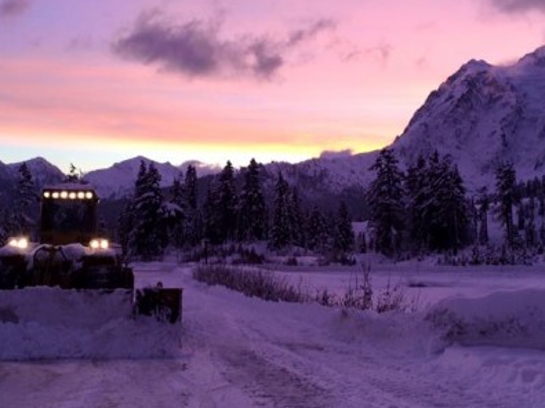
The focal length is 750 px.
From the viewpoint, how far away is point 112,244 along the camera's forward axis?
17100mm

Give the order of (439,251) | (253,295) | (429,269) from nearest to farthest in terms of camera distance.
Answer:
1. (253,295)
2. (429,269)
3. (439,251)

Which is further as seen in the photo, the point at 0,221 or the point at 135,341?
the point at 0,221

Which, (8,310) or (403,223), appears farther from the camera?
(403,223)

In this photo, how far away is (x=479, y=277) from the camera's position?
109ft

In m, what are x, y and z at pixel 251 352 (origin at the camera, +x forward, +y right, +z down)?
(11.80, -0.32, 2.33)

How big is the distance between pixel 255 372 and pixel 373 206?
6662cm

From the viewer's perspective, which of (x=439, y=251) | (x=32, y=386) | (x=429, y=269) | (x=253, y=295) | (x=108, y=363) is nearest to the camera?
(x=32, y=386)

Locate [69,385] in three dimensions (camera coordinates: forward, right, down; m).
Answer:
(9.03, -2.42, 2.17)

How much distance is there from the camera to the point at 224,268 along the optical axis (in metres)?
32.3

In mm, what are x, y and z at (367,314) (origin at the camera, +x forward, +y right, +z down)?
(13734, 1747, 2036)

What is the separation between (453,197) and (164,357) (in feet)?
206

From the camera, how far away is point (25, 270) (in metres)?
14.5

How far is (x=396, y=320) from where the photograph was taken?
12.8m

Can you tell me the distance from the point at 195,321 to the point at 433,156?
60.7 m

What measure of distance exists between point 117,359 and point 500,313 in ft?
18.9

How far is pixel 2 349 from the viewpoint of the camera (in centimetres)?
1108

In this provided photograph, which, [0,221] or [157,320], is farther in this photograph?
[0,221]

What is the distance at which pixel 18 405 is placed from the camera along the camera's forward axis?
7833 mm

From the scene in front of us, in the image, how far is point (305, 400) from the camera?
8264 millimetres

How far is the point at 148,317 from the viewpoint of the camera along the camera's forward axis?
1177cm

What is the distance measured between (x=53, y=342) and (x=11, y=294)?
1.01 m

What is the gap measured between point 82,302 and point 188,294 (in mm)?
13581
